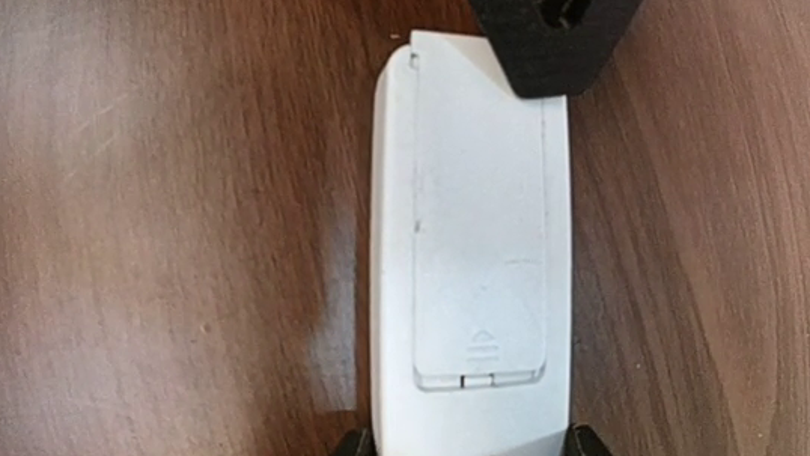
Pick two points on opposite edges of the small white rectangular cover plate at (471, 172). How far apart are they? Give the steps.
Real size ≈ 3.5 cm
Edges: (372, 288), (569, 288)
Size in pixels = 569 - 372 = 197 px
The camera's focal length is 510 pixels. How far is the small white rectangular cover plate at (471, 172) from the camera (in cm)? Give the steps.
Distance from the camera = focal length × real size / size in pixels = 510 × 3.5 / 197 = 9.1 cm
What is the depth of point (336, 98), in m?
0.10
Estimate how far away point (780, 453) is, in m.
0.12
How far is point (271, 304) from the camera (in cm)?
9.5
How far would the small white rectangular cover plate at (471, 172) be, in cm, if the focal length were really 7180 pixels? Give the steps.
Distance from the camera = focal length × real size / size in pixels = 7180 × 3.5 / 197 = 127.6 cm
